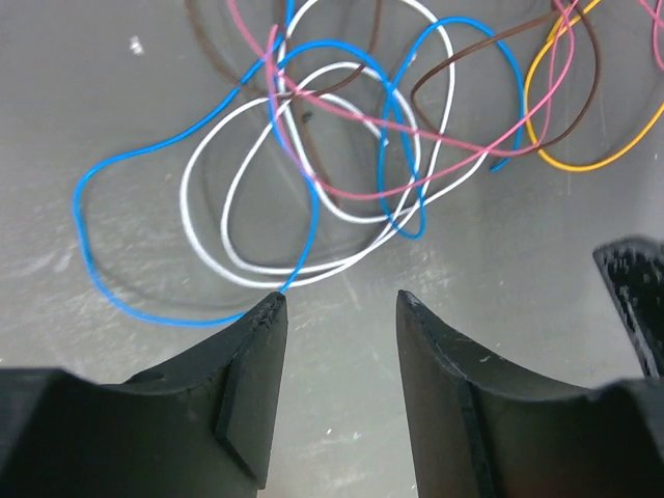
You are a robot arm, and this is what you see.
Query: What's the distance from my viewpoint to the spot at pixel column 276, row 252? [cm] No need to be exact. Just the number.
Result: 19
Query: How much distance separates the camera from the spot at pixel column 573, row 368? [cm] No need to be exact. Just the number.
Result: 24
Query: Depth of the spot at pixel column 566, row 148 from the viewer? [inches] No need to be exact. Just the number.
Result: 8
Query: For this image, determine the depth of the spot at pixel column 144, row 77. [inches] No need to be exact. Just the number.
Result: 6
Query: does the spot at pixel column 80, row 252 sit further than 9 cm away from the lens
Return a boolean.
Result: true
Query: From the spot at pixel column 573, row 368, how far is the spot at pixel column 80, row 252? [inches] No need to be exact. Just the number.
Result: 11
